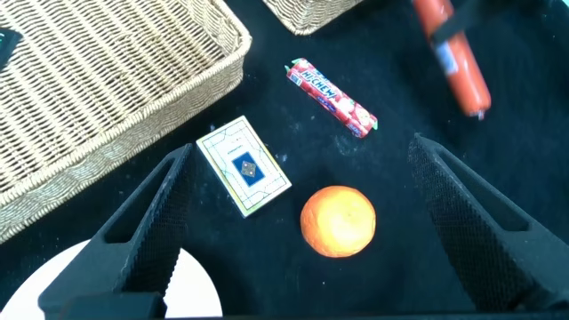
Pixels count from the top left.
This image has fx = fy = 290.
Question: Ignore everything else; how wide is the orange? Answer in a sentence.
Answer: The orange is approximately 2.8 in in width.

Question: How far does the camera sit from the orange? Answer in a sentence.
Answer: Along the camera's viewing axis, the orange is 10.2 in out.

